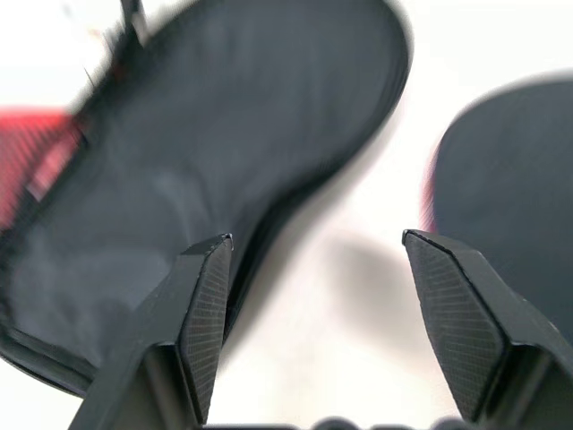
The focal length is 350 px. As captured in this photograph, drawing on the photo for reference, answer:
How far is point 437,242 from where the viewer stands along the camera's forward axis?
0.288 feet

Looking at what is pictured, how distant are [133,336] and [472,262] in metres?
0.069

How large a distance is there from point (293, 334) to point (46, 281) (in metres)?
0.123

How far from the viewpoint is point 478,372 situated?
0.066 meters

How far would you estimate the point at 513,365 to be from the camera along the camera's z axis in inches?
2.35

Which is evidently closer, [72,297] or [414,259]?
[414,259]

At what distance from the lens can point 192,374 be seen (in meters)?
0.064

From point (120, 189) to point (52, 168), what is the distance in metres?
0.049

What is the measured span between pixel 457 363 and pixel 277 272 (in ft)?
0.335

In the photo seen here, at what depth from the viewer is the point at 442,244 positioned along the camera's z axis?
0.280ft

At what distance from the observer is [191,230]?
164 mm

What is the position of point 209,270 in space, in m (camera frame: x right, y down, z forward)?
(-0.016, 0.012, 0.078)

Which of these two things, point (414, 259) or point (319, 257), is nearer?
point (414, 259)

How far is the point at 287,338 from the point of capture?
0.155 metres

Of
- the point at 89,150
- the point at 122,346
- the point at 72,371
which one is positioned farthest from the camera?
the point at 89,150

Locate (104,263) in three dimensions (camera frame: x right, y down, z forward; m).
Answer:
(-0.086, 0.023, 0.169)

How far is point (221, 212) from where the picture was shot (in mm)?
166

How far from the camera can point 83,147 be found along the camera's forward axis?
0.670 ft

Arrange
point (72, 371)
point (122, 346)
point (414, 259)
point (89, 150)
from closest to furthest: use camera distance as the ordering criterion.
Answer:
1. point (122, 346)
2. point (414, 259)
3. point (72, 371)
4. point (89, 150)

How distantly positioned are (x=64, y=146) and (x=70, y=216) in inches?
1.91

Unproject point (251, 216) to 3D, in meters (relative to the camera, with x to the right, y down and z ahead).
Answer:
(-0.015, 0.000, 0.165)

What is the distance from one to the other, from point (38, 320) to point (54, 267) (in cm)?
2.6
